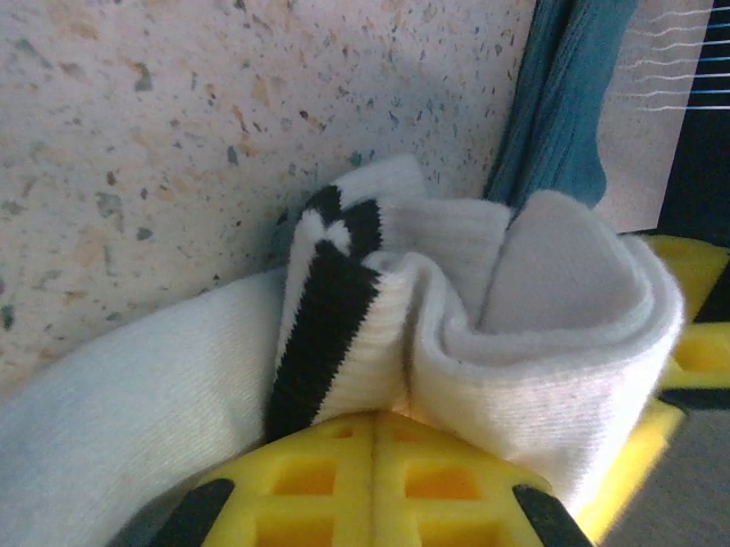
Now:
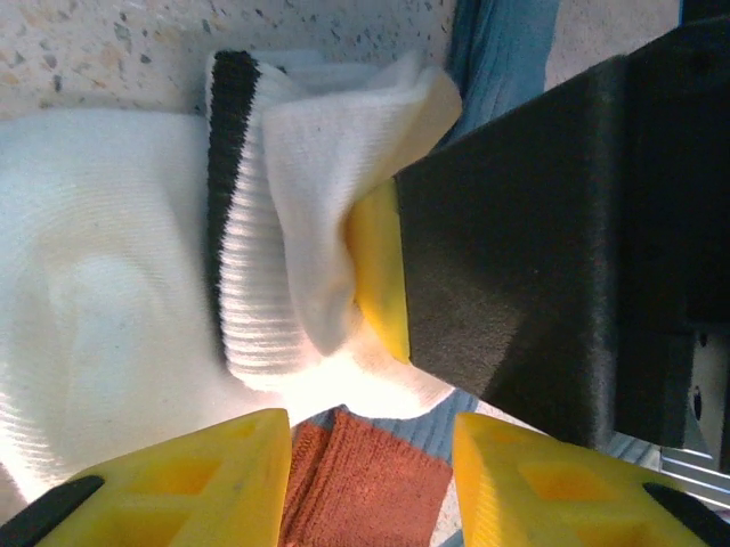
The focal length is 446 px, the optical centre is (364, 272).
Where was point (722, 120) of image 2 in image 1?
out of view
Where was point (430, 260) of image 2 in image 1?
out of view
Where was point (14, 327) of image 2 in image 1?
out of view
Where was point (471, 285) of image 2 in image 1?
out of view
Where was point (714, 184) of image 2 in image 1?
out of view
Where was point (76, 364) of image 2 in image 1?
out of view
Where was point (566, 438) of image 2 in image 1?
on the gripper
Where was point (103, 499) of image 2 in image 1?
on the gripper
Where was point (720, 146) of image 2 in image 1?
out of view
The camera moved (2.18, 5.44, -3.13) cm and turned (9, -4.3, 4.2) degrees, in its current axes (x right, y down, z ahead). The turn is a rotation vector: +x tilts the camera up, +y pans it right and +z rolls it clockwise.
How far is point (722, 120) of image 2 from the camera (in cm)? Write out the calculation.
Match in image 1: out of view, so can't triangulate
Depth by eye ≈ 5.7 cm
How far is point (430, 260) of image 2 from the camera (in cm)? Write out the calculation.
Match in image 1: out of view, so can't triangulate
Depth by eye ≈ 7.8 cm
